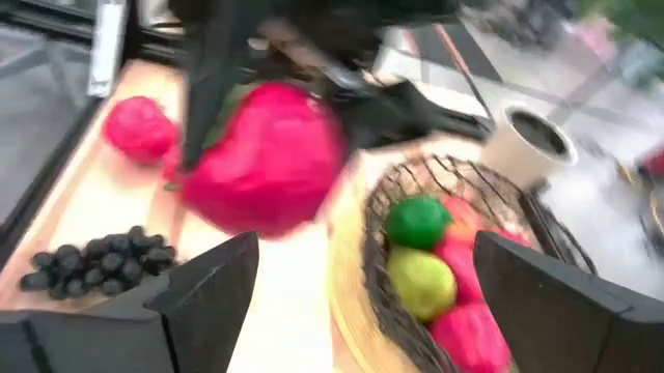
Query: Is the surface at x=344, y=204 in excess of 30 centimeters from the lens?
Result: Yes
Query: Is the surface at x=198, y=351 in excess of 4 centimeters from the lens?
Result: Yes
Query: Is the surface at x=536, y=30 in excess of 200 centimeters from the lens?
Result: Yes
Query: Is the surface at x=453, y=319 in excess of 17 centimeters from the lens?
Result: Yes
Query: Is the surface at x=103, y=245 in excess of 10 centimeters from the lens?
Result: Yes
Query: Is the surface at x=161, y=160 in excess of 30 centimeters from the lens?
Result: Yes
